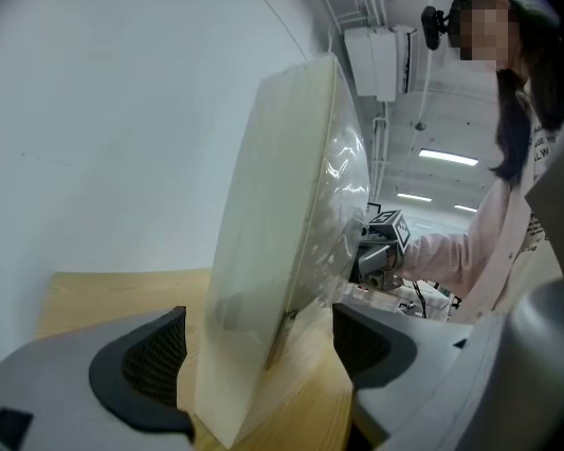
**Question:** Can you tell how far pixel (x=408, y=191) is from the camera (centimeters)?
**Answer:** 465.2cm

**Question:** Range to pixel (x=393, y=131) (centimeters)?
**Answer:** 310.4cm

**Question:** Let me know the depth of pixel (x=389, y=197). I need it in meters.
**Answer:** 5.441m

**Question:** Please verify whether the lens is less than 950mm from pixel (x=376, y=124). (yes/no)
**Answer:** no

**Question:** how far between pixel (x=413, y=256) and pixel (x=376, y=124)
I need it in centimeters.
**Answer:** 305.5cm

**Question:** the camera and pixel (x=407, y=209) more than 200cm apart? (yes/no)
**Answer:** yes

